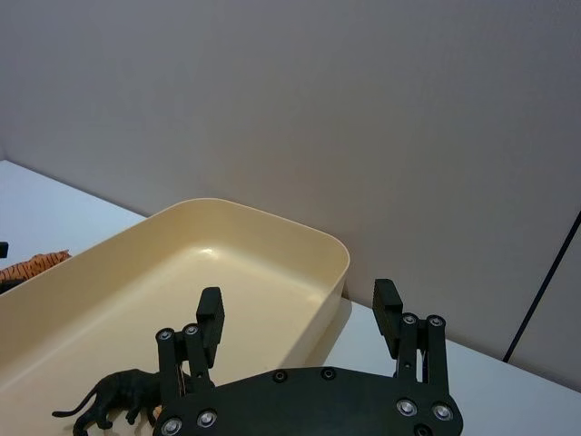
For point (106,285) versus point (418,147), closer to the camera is point (418,147).
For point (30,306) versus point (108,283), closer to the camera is point (30,306).
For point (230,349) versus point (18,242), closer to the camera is point (230,349).
